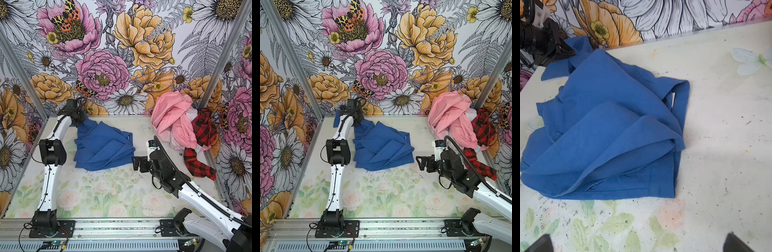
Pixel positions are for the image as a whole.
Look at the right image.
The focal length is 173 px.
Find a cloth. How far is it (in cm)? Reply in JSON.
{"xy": [603, 131], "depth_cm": 28.8}
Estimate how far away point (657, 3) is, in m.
0.460
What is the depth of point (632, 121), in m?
0.285
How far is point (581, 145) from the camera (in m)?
0.300
